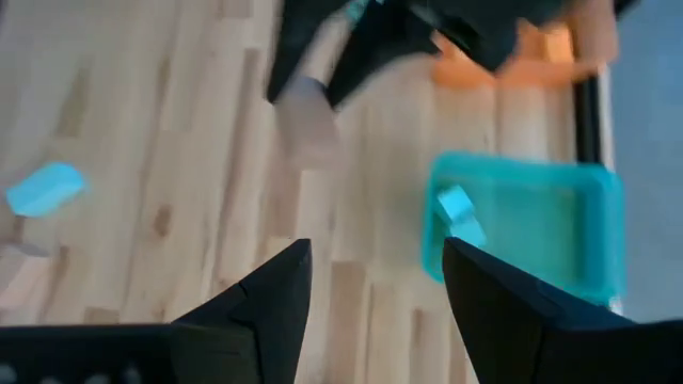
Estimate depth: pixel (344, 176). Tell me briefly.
Pixel (344, 176) lies at roughly 40.6 centimetres from the camera.
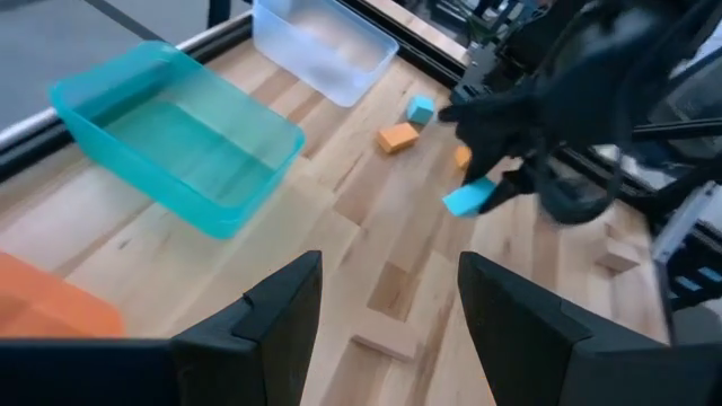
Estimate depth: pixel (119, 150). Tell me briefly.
Pixel (119, 150) lies at roughly 29.5 centimetres from the camera.
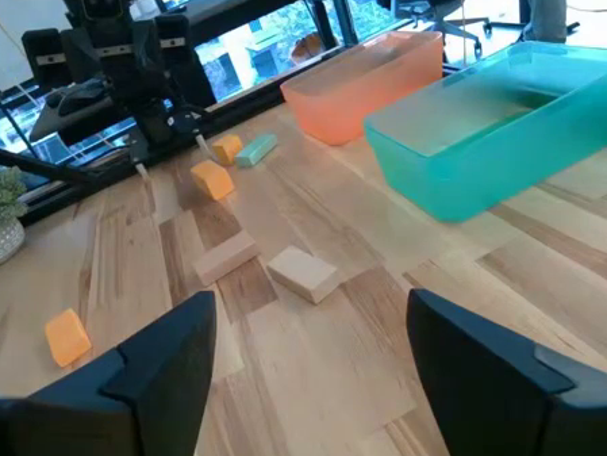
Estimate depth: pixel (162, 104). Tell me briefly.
Pixel (162, 104) lies at roughly 68.7 centimetres from the camera.
